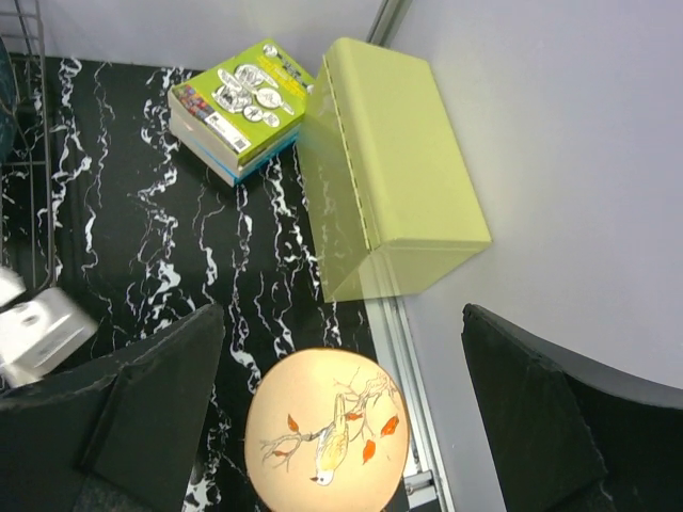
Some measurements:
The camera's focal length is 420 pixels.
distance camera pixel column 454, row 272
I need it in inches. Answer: About 21.7in from the camera.
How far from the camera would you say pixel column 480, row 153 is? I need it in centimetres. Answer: 49.2cm or so.
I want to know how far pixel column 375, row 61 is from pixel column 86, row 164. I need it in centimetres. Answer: roughly 40.1cm
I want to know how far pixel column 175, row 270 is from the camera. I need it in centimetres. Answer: The camera is 53.4cm from pixel column 175, row 270.
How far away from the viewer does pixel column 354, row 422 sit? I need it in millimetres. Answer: That's 520mm.
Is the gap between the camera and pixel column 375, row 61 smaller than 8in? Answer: No
